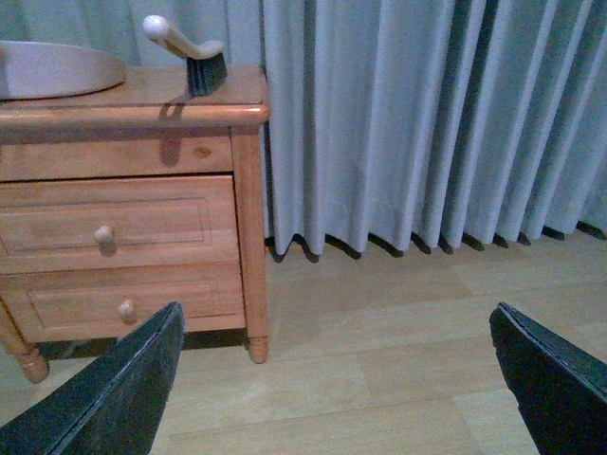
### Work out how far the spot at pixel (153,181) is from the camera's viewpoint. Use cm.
Depth: 51.7 centimeters.

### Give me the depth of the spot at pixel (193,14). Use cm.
73.6 centimeters, roughly.

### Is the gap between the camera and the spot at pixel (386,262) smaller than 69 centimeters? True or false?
false

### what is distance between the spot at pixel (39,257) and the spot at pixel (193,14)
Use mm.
Best guess: 529 millimeters.

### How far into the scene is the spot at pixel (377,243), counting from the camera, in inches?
Approximately 44.5 inches.

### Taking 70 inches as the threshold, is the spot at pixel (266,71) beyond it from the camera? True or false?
false

